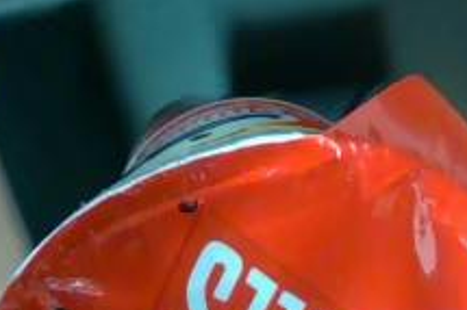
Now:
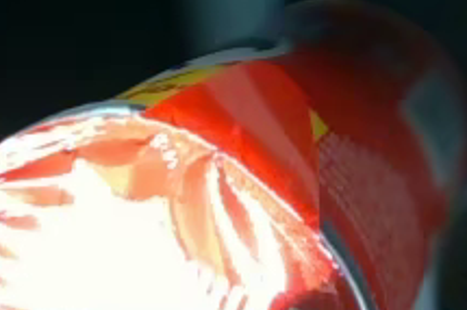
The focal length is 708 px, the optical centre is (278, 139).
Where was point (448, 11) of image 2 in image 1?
[258, 48]
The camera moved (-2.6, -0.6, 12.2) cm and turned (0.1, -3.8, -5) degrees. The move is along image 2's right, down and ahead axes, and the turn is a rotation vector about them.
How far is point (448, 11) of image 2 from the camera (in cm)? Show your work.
In image 1: (258, 48)
Lens distortion: small
Without the rotation = (258, 48) rotated by (-0.1, 3.8, 5) degrees = (313, 50)
Parallax in x = 313 - 448 = -135 px
Pixels from centre = 313 - 278 = 35 px
Depth = (focal length * move right - pixels from centre * move ahead) / parallax = (708 * (-2.6) - 35 * 12.2) / (-135) = (-1840.8 - 427) / (-135) = -2267.8 / (-135) = 16.8 cm
